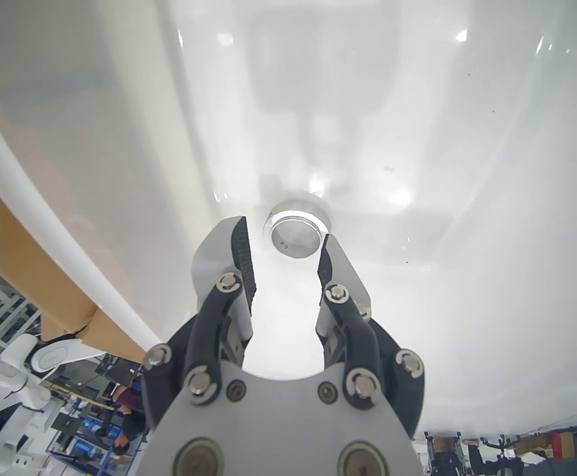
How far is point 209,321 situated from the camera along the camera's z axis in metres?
0.074

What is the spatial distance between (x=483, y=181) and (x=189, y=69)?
7.00 inches

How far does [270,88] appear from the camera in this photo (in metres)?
0.110

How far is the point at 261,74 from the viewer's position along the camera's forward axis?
10.6 cm

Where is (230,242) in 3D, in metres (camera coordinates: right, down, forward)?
(-0.025, 0.001, 0.106)

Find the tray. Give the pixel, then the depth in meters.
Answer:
(406,134), 0.113 meters

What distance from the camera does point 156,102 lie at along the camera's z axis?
0.405 feet

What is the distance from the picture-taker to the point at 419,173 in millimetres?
125

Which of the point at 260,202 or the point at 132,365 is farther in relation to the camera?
the point at 132,365

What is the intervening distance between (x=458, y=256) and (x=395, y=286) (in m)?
0.054

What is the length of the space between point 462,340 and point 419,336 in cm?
5.0

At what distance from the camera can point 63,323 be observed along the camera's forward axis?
301 millimetres

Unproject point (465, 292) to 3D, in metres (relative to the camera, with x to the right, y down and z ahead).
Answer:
(0.159, 0.044, 0.178)

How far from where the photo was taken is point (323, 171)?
13.4 cm

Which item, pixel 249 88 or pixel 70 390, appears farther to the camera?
pixel 70 390

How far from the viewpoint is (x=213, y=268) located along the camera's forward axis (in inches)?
3.86

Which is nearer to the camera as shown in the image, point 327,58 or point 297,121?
point 327,58
